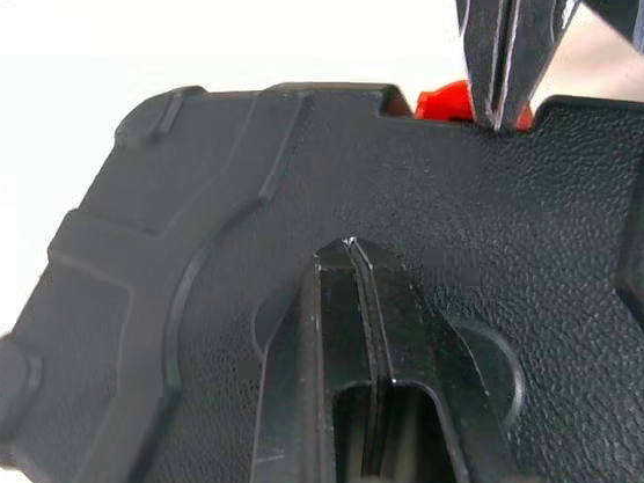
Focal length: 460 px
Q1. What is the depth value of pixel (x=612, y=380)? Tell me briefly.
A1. The distance between the lens and pixel (x=612, y=380) is 8.1 cm.

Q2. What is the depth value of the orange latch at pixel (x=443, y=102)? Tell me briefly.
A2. The distance between the lens and the orange latch at pixel (x=443, y=102) is 13.1 cm.

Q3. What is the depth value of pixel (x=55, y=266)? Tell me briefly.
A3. The distance between the lens and pixel (x=55, y=266) is 14.9 cm.

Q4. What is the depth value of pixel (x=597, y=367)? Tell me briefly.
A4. The distance between the lens and pixel (x=597, y=367) is 8.1 cm.

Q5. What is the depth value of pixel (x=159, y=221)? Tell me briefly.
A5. The distance between the lens and pixel (x=159, y=221) is 13.8 cm.

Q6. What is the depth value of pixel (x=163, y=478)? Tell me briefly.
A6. The distance between the lens and pixel (x=163, y=478) is 10.4 cm.

